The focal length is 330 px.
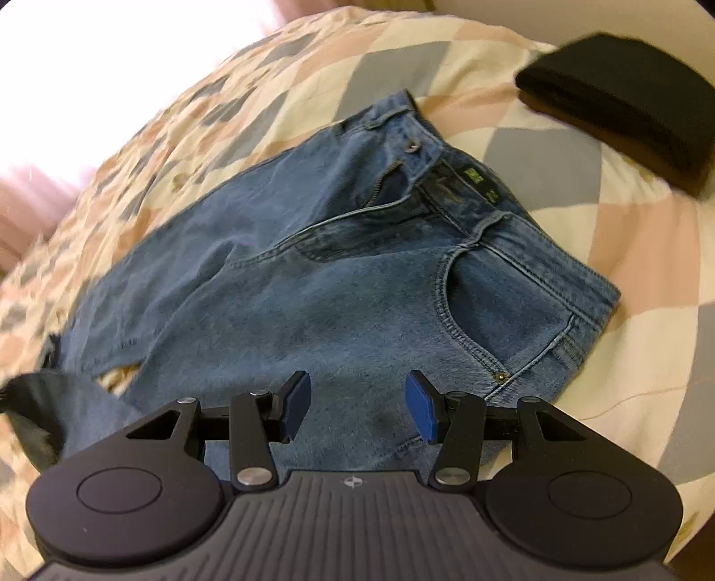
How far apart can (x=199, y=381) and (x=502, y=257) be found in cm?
25.6

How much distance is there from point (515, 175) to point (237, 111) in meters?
0.618

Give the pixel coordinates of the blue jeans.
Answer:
[358,277]

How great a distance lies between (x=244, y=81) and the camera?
719 millimetres

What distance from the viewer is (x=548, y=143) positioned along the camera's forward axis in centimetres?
27.5

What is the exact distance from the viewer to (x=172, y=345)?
0.268 metres

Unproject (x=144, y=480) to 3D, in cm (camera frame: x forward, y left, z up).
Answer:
(4.7, 4.0, -3.5)

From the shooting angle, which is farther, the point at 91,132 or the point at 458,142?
the point at 91,132

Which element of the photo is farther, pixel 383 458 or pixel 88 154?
pixel 88 154

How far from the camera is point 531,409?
0.080 meters

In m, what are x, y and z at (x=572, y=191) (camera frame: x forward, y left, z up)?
(0.242, -0.199, 0.097)

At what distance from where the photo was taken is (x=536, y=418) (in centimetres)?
7.5

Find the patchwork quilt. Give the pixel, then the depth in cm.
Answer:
(559, 148), 26.9 cm

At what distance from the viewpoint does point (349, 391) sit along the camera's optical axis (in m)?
0.203

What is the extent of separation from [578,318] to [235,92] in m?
0.879

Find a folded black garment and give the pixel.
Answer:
[626, 107]

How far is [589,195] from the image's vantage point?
0.768ft

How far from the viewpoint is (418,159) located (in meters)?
0.265

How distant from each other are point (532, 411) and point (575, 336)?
4.97 inches

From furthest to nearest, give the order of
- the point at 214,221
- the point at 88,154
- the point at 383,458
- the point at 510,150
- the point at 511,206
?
the point at 88,154
the point at 214,221
the point at 510,150
the point at 511,206
the point at 383,458
